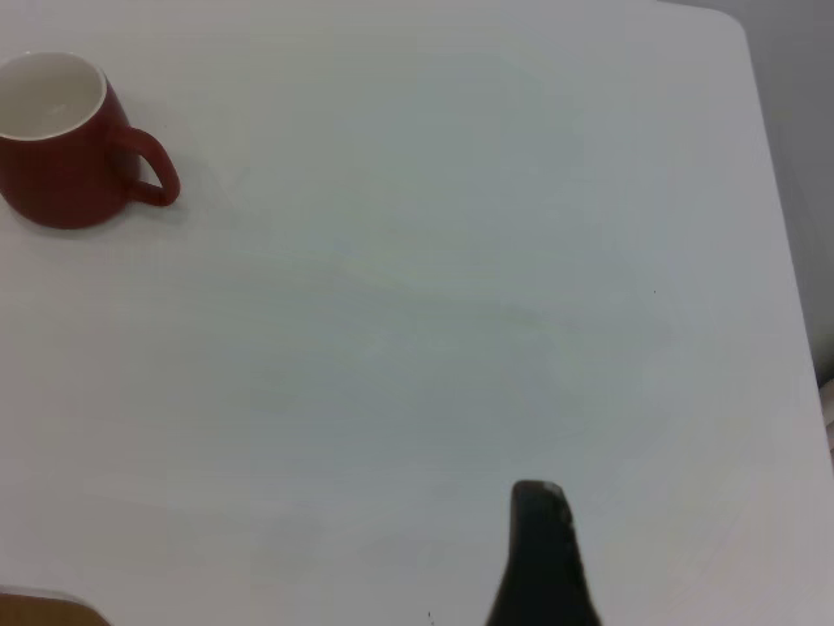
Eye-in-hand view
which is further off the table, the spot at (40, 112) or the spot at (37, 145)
The spot at (37, 145)
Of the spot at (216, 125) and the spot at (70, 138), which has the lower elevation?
The spot at (216, 125)
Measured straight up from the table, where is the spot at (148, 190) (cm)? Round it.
2 cm
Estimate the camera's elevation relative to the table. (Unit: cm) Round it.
46 cm
